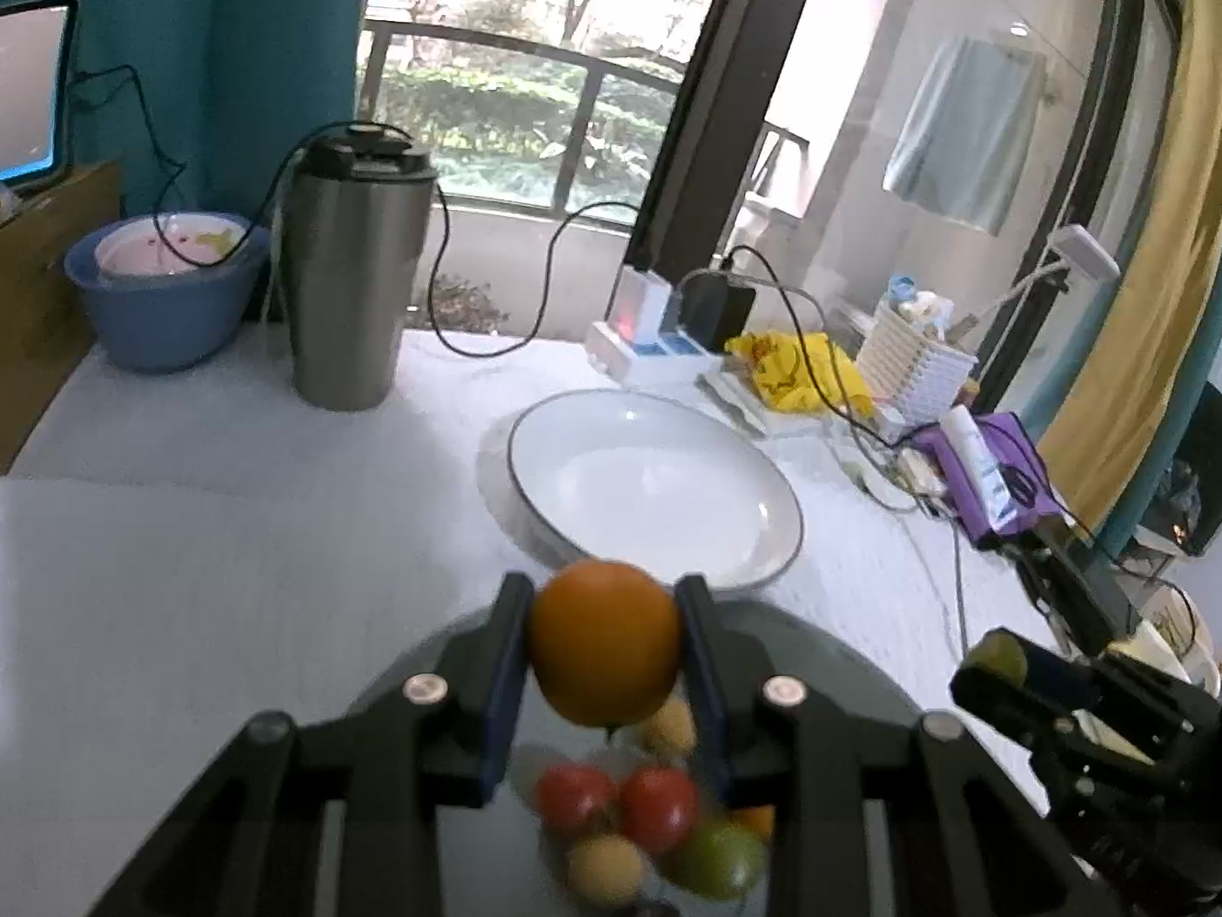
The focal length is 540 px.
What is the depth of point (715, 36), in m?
0.393
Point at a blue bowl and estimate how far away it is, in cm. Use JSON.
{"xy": [151, 321], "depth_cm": 23.2}
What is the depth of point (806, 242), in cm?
206.2
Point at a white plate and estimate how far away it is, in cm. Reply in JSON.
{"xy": [626, 475], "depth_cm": 33.4}
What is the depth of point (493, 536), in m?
0.272
